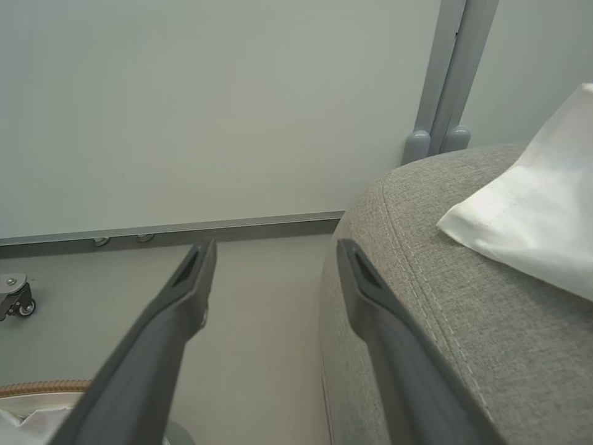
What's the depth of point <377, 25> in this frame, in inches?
16.0
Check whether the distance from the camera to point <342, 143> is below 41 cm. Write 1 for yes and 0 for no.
0
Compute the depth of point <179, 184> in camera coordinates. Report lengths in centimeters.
53.1
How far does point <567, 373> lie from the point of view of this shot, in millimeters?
123
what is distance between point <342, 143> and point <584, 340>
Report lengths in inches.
16.7
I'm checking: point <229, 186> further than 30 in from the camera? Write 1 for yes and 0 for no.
0
